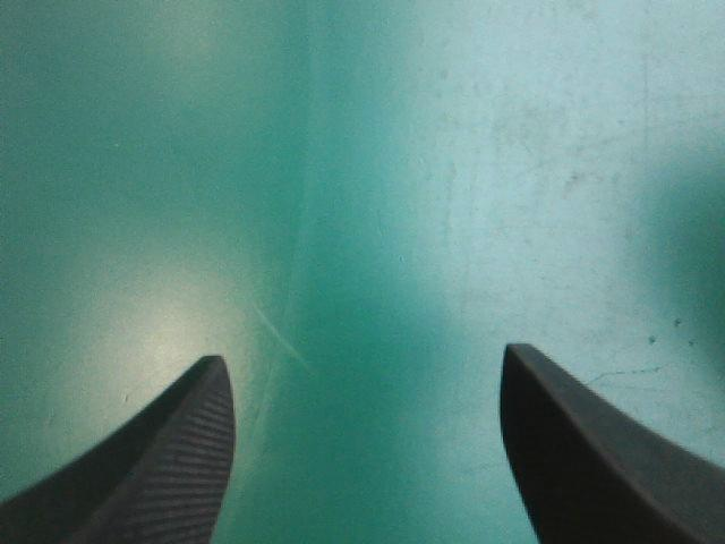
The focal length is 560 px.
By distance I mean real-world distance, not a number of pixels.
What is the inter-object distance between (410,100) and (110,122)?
149 millimetres

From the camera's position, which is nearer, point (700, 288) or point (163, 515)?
point (163, 515)

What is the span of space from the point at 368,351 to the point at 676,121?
17.7cm

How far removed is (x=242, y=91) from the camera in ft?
0.91

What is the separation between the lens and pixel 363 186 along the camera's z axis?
0.27m

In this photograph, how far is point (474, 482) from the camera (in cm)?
25.4

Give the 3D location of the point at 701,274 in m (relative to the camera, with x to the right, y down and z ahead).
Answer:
(0.154, 0.014, 0.253)

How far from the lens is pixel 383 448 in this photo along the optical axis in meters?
0.26

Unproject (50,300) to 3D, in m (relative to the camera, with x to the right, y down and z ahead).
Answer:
(-0.150, 0.028, 0.275)

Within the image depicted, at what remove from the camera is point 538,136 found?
0.26 m

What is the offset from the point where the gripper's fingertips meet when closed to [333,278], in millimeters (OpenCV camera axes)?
(-13, -15, 146)

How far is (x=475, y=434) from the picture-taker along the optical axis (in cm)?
25.5

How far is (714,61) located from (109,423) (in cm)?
32.9

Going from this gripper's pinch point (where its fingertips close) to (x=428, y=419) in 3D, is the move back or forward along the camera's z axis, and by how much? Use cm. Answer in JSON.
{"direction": "forward", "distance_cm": 13.7}

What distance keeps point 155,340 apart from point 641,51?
0.27 meters

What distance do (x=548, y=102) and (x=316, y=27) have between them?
117mm

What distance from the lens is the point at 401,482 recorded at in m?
0.26

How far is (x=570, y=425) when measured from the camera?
84mm

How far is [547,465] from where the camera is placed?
0.310 ft

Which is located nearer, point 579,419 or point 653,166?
point 579,419

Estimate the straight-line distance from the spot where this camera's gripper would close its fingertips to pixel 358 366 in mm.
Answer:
144

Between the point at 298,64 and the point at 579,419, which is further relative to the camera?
the point at 298,64

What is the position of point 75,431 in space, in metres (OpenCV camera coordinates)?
(-0.134, 0.089, 0.269)

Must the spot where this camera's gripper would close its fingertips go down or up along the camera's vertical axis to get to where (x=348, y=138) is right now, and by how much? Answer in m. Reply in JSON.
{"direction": "up", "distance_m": 0.082}

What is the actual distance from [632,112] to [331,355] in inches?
7.08
